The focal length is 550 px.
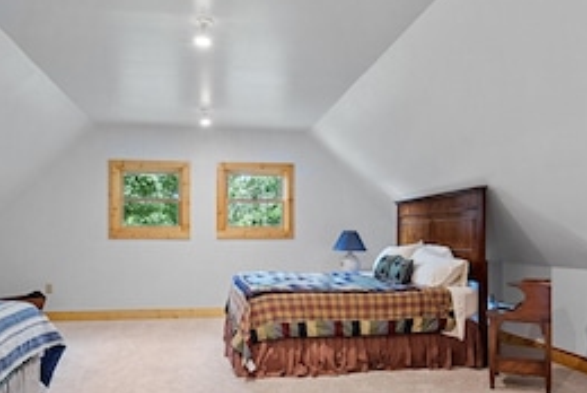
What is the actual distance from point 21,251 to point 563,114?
6.02m

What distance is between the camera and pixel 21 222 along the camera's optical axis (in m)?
6.65

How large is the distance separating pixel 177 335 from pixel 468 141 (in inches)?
141

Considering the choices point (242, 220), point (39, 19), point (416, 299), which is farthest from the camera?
point (242, 220)

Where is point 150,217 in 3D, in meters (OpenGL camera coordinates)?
(-1.85, -0.30, -7.09)

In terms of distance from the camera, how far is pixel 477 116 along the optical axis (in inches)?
153

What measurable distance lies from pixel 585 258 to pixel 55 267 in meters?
5.73

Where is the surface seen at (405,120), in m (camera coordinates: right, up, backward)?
(0.95, 0.63, -4.82)

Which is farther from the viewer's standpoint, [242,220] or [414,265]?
[242,220]

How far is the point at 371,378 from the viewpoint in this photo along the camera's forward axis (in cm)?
413

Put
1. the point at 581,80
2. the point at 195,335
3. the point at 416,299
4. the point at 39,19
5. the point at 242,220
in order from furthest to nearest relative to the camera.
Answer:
the point at 242,220 → the point at 195,335 → the point at 416,299 → the point at 39,19 → the point at 581,80

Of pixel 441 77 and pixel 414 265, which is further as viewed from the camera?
pixel 414 265

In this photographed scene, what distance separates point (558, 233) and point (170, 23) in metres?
3.16

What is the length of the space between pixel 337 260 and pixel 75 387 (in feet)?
13.7

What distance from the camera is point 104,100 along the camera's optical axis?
222 inches

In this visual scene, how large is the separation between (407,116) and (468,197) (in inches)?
34.8

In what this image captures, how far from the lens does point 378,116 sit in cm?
518

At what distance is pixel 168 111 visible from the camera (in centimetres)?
615

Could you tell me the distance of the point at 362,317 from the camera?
4317 mm

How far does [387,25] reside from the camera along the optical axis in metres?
3.67

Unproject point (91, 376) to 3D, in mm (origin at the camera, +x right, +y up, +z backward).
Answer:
(-1575, -1408, -4194)

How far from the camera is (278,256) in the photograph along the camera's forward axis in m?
7.31
